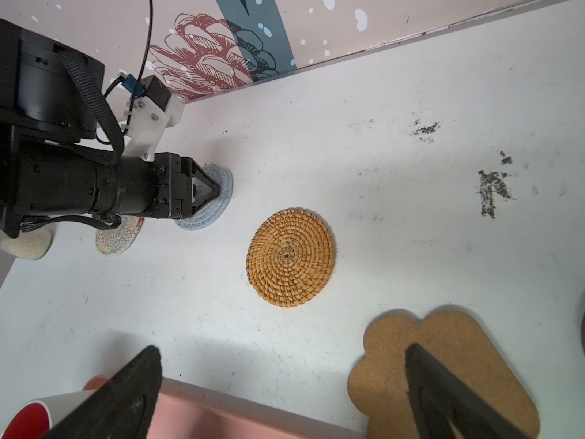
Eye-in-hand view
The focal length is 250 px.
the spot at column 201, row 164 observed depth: 40.0 centimeters
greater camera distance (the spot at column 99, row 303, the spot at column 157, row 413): the spot at column 99, row 303
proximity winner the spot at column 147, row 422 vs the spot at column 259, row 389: the spot at column 147, row 422
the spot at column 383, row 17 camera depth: 35.9 centimeters
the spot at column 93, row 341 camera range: 34.3 centimeters
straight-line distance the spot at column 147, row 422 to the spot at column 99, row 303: 37.7 centimeters
